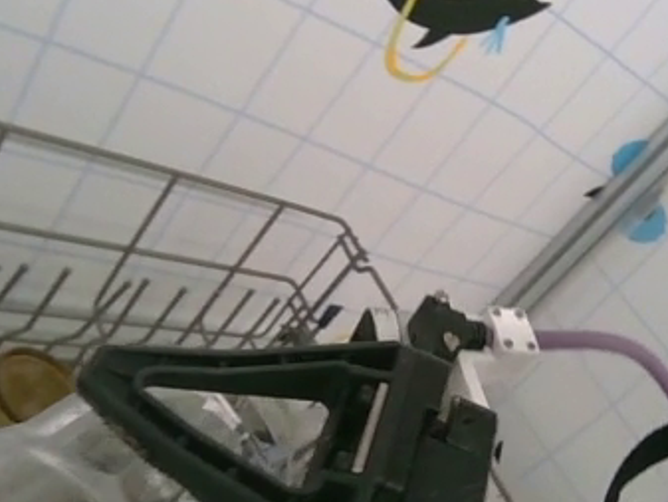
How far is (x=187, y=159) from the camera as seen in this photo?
0.571m

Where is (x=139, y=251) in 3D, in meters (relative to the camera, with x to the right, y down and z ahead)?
(-0.149, 0.001, 0.603)

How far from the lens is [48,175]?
0.532 m

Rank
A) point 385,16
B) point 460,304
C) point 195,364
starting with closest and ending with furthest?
1. point 195,364
2. point 385,16
3. point 460,304

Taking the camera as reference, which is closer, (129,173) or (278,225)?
(129,173)

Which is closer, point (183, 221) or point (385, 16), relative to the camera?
point (385, 16)

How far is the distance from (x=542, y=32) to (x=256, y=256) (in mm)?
298

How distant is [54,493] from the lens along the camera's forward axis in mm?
197

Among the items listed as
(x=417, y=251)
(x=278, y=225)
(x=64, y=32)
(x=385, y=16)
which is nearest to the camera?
(x=64, y=32)

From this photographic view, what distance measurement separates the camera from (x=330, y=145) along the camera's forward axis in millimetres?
620

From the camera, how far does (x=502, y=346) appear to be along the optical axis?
258 millimetres

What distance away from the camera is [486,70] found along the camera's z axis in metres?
0.633

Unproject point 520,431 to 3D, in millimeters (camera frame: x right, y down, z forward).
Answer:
(213, 206, 870)

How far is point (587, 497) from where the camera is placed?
31.36 inches

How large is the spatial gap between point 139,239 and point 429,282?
33.1 cm

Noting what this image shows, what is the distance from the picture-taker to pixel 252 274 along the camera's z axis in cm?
66.4

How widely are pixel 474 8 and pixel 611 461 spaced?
18.92 inches

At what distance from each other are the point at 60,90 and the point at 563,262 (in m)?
0.555

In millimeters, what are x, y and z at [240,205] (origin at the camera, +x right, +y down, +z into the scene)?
(-73, -35, 624)

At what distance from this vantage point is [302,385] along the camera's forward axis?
0.196 m

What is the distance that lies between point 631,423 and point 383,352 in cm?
66.9

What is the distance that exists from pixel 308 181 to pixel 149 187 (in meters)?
0.130

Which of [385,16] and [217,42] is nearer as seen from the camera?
[217,42]
